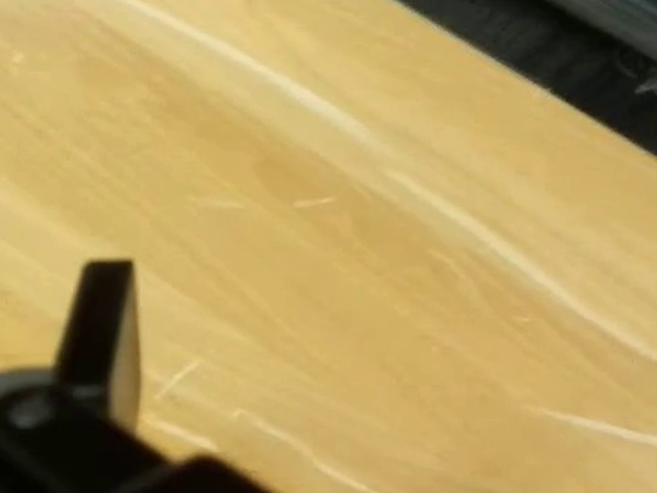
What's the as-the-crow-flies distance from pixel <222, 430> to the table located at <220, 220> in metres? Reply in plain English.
That's roughly 0.097m.
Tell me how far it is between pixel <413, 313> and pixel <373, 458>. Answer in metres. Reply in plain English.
Somewhere around 0.069m.
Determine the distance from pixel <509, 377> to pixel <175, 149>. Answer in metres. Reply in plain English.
Around 0.183m.
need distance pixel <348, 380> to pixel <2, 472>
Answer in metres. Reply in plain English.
About 0.366m apart.
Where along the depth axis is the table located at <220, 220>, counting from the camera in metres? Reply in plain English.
Around 0.471m.
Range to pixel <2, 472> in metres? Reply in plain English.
Around 0.104m.
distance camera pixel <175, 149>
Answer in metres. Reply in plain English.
It's 0.472m away.
